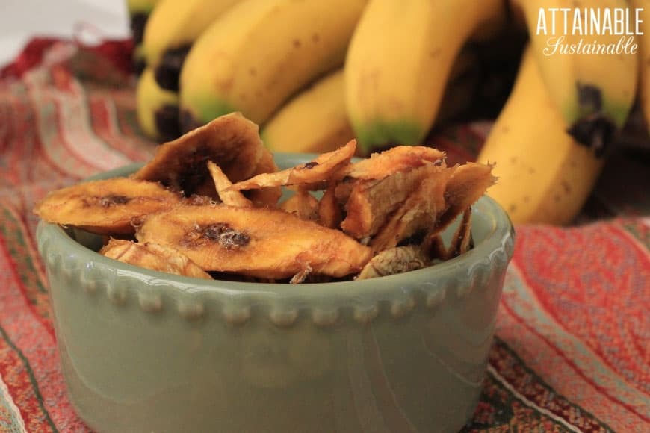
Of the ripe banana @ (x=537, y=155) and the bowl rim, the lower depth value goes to the bowl rim.
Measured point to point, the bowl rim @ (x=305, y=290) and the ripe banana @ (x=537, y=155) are 8 inches apart.
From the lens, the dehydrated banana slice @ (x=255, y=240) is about 11 inches away.
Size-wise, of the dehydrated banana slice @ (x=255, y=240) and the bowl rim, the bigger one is the bowl rim.
